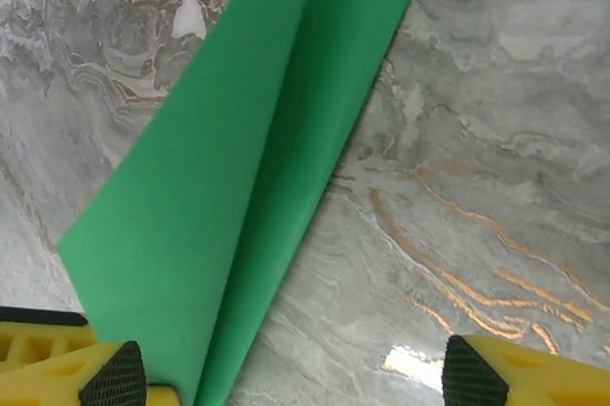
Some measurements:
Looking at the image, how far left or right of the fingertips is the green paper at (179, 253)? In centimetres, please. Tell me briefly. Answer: 2.8 cm to the left, approximately.
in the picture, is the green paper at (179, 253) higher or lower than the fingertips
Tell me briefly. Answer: The green paper at (179, 253) is higher in the picture.
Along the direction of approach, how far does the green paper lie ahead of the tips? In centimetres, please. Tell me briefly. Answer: The green paper: 3.7 cm.
